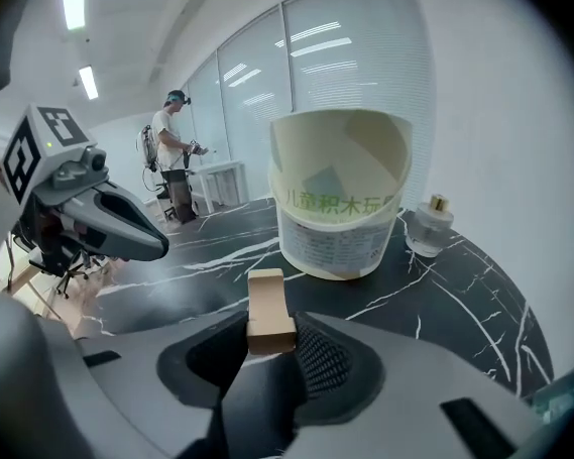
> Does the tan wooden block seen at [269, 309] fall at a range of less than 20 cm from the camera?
yes
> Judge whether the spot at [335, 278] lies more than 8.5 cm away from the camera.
yes
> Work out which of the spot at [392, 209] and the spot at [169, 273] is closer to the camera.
spot at [392, 209]
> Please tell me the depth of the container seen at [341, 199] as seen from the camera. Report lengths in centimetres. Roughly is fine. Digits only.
14
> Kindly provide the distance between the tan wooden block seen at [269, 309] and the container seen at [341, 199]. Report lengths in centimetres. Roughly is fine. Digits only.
11
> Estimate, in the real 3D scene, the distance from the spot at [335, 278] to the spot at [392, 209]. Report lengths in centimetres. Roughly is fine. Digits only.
11
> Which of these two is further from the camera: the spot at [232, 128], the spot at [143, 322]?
spot at [232, 128]
